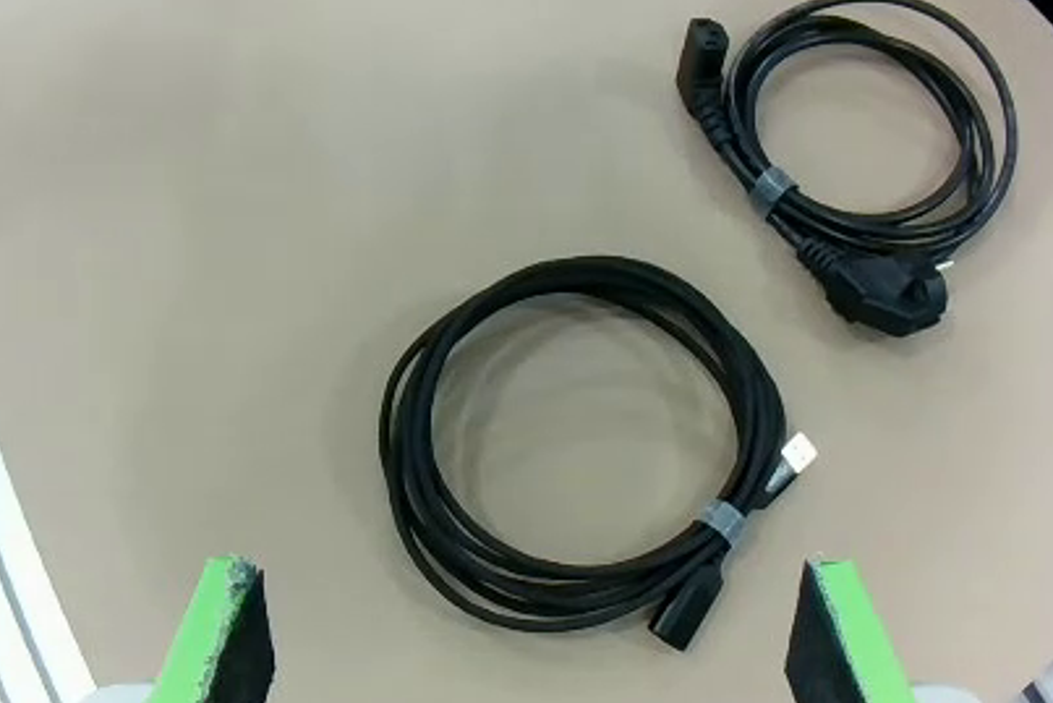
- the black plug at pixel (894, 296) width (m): 0.03
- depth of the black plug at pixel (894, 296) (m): 0.37
